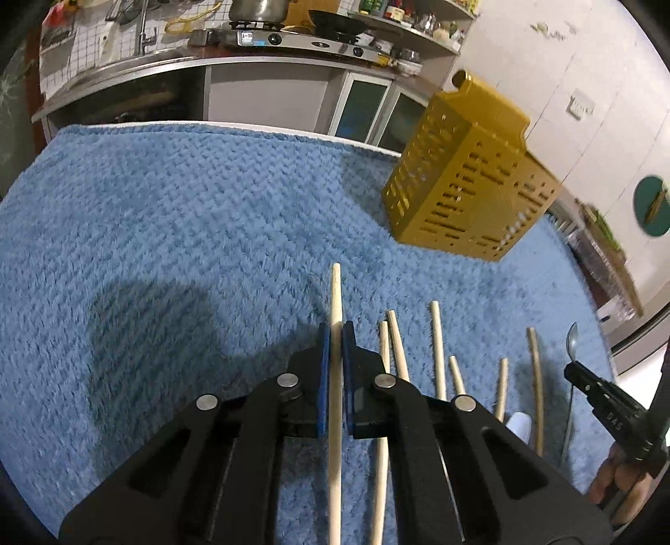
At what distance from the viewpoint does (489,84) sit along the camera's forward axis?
3.526 ft

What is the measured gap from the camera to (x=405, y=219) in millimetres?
222

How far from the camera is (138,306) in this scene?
131 mm

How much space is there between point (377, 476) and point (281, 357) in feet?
0.31

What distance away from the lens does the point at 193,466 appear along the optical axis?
41 millimetres

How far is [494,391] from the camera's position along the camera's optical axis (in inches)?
6.62

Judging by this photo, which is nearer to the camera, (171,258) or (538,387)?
(171,258)

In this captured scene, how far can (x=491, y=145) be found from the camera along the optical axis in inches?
5.92

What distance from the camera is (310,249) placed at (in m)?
0.20

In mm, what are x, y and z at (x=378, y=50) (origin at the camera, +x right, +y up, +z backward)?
(248, 1229, -1072)

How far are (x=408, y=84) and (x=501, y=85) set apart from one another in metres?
0.69

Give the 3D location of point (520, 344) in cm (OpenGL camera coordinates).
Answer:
(19.1, -7.9, -20.7)

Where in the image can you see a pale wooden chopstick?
(336, 293)

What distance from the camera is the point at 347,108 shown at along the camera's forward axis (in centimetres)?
106.3

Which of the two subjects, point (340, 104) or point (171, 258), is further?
point (340, 104)

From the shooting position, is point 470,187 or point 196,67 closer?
point 470,187

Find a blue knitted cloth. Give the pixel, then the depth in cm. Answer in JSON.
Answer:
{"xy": [167, 217], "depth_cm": 17.6}

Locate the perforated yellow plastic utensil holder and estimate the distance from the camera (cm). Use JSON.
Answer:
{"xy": [468, 189], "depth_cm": 18.6}

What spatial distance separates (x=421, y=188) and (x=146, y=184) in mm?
252

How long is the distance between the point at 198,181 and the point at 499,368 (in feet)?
1.06
